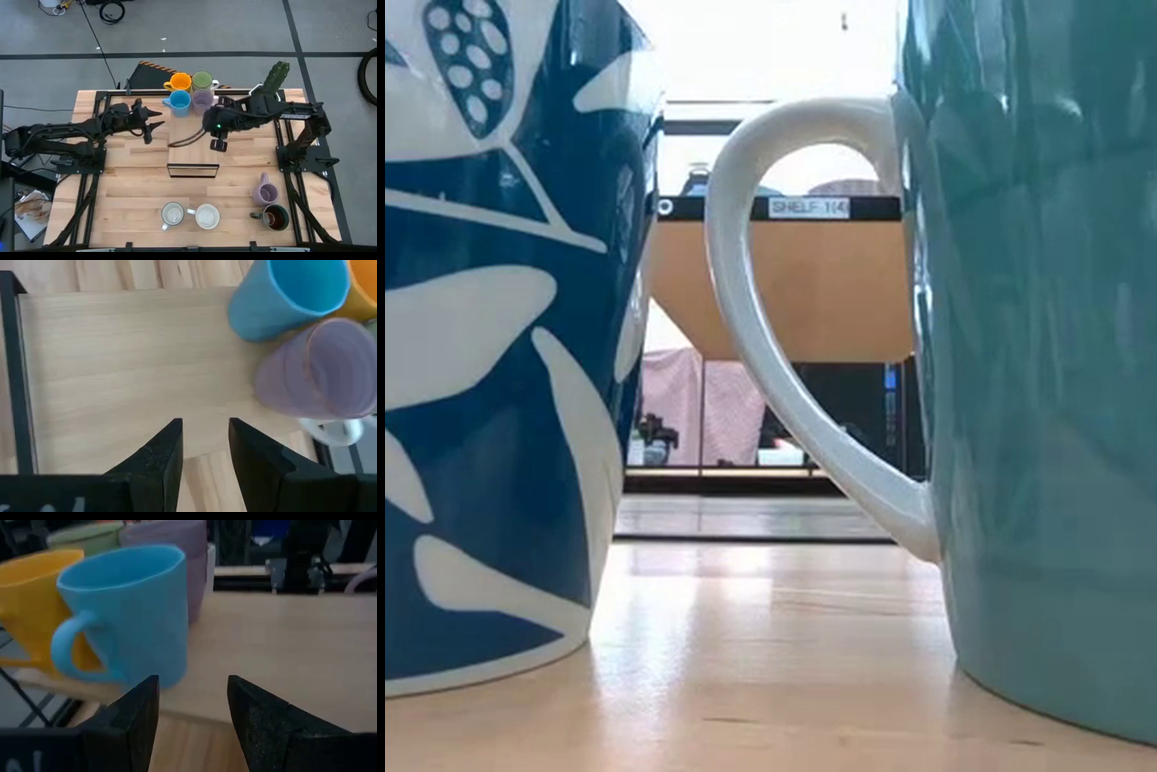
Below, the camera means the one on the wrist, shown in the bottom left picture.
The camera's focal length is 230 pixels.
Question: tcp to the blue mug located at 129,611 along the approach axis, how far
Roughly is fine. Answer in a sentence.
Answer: Along where the gripper points, the separation between its tips and the blue mug located at 129,611 is 3 centimetres.

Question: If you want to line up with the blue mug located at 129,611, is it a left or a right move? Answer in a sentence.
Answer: Relative to my fingers, the blue mug located at 129,611 is on my left.

